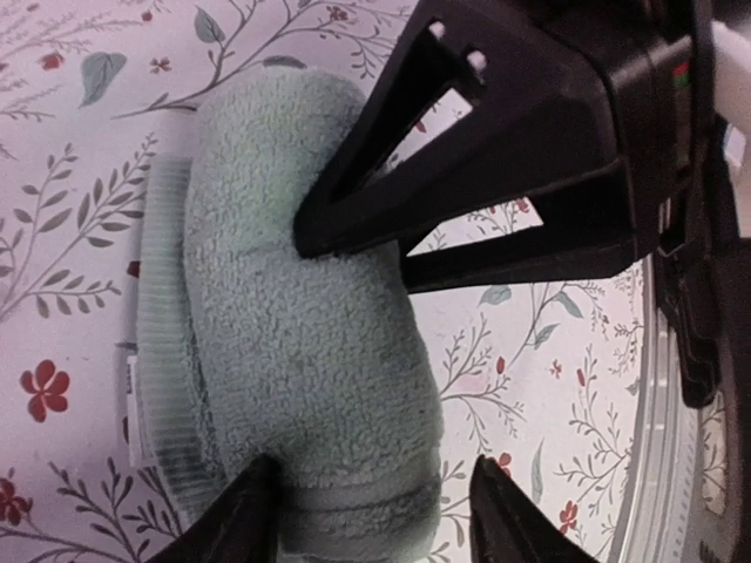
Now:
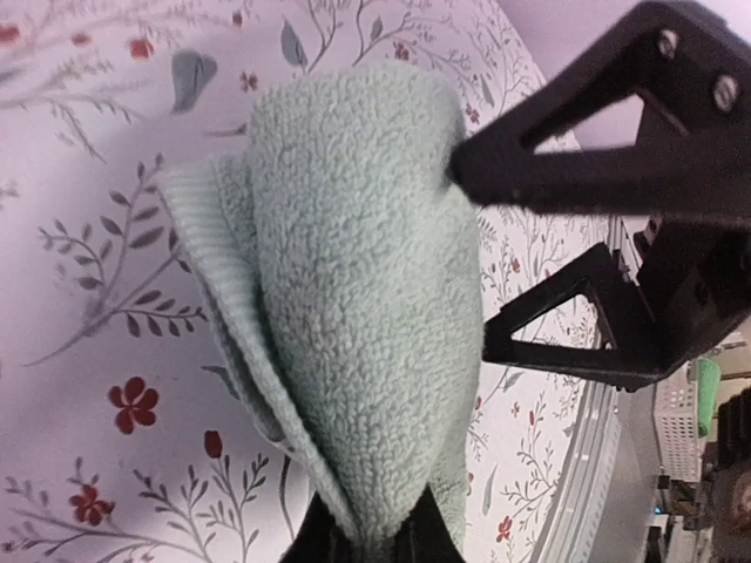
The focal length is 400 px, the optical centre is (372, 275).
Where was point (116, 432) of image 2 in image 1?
[29, 420]
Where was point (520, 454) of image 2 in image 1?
[573, 423]
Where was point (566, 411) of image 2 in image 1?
[625, 365]
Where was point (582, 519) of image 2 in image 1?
[670, 490]
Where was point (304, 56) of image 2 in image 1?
[221, 33]
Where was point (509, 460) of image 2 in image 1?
[560, 431]
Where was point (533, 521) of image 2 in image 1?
[606, 502]
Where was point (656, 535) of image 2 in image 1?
out of view
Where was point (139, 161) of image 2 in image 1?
[49, 154]
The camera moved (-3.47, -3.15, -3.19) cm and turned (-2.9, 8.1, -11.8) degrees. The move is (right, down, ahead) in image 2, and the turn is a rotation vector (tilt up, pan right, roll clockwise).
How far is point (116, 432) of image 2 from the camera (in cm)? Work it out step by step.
Match in image 1: (29, 420)
Lens distortion: too large to triangulate
Estimated depth: about 9.7 cm
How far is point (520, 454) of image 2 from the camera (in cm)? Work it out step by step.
Match in image 1: (573, 423)
Lens distortion: too large to triangulate
Estimated depth: about 23.5 cm
